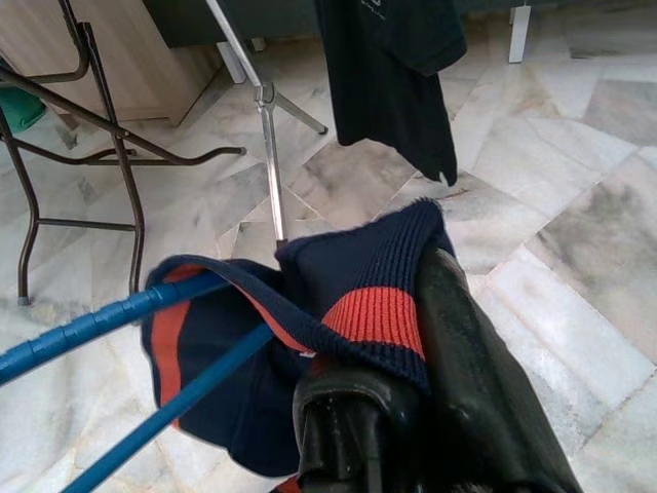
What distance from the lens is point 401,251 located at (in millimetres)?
71

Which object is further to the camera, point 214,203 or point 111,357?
point 214,203

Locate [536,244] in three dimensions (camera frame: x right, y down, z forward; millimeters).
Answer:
(444, 9, 882)

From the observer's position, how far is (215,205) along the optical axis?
1189mm

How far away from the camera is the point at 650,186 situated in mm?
904

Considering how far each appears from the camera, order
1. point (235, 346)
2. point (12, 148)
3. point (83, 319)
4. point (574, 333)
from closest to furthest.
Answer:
point (83, 319) → point (235, 346) → point (574, 333) → point (12, 148)

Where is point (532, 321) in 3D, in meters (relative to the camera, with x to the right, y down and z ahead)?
(0.389, 0.155, 0.788)

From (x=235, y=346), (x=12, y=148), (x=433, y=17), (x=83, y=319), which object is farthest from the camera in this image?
(x=12, y=148)

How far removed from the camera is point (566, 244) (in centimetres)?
86.7

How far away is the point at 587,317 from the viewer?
2.522 ft

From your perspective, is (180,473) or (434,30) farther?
(180,473)

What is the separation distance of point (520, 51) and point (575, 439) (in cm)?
107.9

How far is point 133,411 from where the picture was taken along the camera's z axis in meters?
0.88

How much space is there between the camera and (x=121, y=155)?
0.94 metres

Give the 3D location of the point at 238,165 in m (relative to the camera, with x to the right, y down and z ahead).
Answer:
(-0.281, -0.233, 1.281)

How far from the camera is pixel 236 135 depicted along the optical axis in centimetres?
139.0

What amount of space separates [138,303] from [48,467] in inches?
38.59

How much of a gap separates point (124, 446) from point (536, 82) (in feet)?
4.45

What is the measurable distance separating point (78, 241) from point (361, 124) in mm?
939

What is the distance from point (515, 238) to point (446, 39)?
0.52 m

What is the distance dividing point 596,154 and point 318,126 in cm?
72.7

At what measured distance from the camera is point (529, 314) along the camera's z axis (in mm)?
797
